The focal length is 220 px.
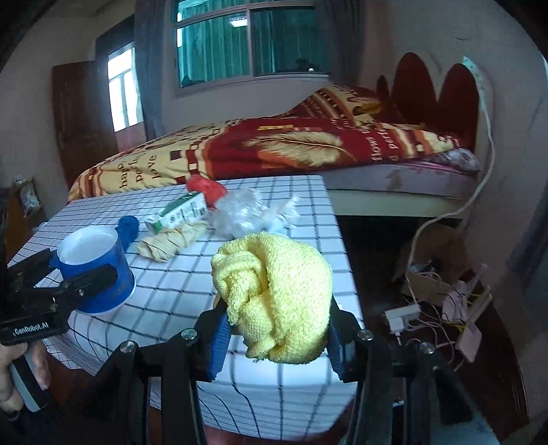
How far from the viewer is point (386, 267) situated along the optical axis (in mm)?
837

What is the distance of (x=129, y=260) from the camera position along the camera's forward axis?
1.066 ft

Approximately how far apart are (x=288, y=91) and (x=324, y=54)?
54.1cm

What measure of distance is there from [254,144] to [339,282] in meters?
0.535

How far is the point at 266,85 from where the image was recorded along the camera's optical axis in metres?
1.735

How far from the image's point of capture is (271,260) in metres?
0.093

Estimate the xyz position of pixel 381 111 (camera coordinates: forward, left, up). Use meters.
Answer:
(1.128, -0.683, 0.726)

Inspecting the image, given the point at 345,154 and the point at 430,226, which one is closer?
the point at 345,154

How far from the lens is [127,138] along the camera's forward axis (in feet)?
7.088

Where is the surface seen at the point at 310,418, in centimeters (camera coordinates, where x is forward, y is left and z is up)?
(21.1, -5.2, -28.0)

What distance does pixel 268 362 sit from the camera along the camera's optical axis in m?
0.168

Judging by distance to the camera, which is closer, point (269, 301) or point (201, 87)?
point (269, 301)

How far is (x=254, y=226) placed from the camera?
0.329 m

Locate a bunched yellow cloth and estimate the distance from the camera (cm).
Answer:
(276, 294), 8.3 cm

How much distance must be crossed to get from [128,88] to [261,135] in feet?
8.258

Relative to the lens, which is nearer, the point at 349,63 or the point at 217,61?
the point at 349,63

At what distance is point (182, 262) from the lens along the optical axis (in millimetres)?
312

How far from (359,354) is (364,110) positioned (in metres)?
1.436
